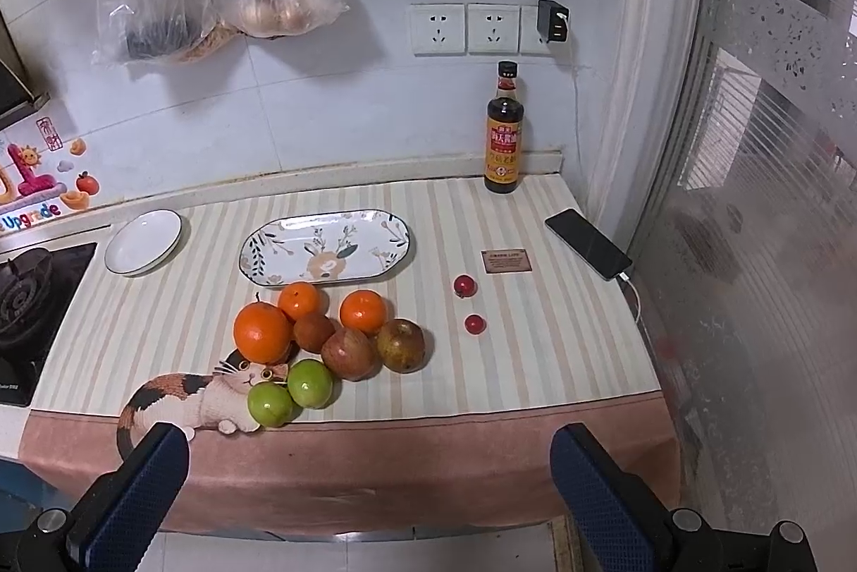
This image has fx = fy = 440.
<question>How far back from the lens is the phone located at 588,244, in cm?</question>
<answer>About 65.7 cm.</answer>
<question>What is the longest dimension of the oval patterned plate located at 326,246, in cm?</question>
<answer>About 28.4 cm.</answer>
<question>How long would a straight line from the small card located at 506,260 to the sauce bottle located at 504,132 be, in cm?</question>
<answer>About 21.8 cm.</answer>
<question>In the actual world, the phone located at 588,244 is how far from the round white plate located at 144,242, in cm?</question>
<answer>About 82.9 cm.</answer>
